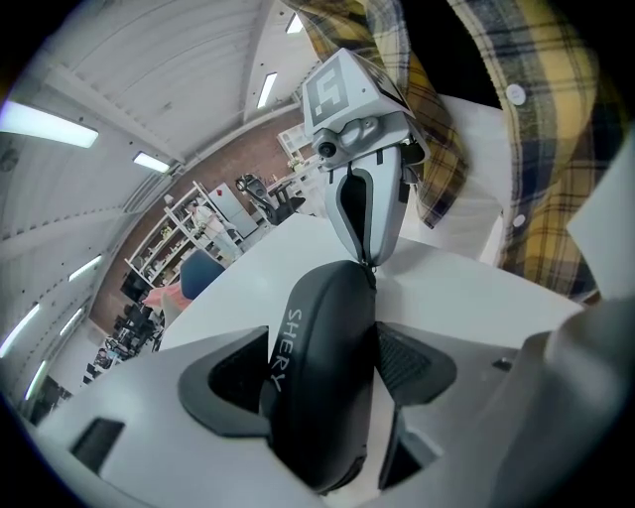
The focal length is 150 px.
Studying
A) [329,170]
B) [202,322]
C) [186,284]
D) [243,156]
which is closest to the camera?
[329,170]

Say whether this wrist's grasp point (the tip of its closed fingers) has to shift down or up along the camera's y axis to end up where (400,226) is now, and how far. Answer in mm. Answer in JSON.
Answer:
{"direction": "up", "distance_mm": 76}

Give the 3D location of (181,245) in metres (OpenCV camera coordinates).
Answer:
(-3.696, -0.200, 3.135)

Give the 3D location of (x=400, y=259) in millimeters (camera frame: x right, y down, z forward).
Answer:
(95, 8, 166)

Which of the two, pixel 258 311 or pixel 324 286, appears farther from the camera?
pixel 258 311

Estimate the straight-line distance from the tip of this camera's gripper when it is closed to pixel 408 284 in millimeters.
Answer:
90

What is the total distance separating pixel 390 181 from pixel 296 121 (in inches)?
210.27

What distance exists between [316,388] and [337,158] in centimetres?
18.4

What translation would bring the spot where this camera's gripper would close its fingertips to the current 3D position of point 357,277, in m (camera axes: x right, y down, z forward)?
(0.021, -0.035, 0.004)

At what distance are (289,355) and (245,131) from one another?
5071mm

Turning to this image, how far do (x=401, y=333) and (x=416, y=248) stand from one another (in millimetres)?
119

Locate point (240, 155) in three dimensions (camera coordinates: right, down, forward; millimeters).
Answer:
(-2189, -2687, 3403)

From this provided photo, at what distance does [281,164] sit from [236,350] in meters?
4.81

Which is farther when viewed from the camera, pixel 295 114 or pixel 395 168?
pixel 295 114

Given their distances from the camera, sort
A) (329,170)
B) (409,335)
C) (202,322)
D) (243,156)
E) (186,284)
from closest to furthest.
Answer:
(409,335), (329,170), (202,322), (186,284), (243,156)

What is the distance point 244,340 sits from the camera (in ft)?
0.26

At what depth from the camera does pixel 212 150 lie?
3025 millimetres

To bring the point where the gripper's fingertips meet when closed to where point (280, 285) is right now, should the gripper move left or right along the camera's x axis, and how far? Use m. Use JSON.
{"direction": "left", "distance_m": 0.073}

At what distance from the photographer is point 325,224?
31.5cm

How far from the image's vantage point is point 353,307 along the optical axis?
0.10 metres

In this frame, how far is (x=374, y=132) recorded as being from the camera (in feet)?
0.32

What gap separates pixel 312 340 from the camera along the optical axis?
3.41 inches

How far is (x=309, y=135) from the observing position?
0.13 metres

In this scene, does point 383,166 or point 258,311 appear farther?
point 258,311

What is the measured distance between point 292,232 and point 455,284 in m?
0.33

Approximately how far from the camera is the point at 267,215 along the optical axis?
2156 mm

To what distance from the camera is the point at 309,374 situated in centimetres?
7.4
